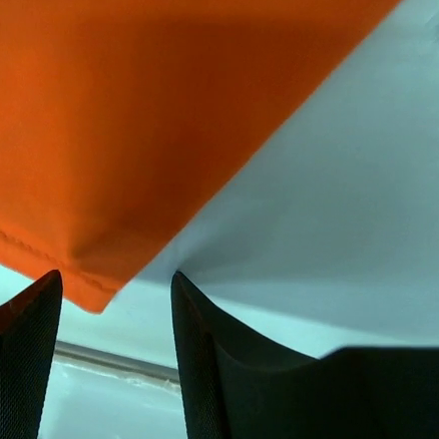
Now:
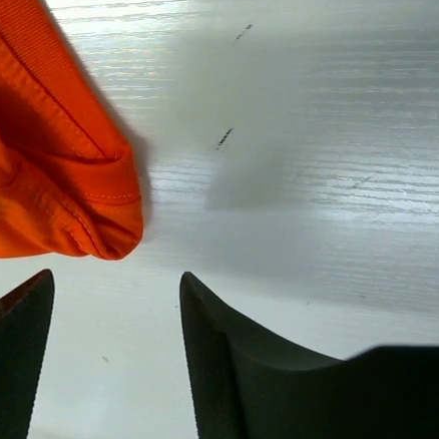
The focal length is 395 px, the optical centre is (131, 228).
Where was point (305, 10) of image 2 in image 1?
out of view
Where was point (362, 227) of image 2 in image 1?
out of view
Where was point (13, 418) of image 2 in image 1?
on the gripper
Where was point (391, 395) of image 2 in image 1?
on the gripper
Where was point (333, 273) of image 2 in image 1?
out of view
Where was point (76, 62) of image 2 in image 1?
out of view
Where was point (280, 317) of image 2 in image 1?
out of view
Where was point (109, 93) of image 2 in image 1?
out of view
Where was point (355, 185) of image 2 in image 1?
out of view
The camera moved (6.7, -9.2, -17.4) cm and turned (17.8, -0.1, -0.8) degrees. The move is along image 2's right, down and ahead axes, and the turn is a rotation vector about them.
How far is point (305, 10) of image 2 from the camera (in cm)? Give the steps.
In image 1: out of view, so can't triangulate
Depth by eye ≈ 11.9 cm
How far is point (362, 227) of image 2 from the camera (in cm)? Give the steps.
In image 1: out of view, so can't triangulate
Depth by eye ≈ 15.2 cm
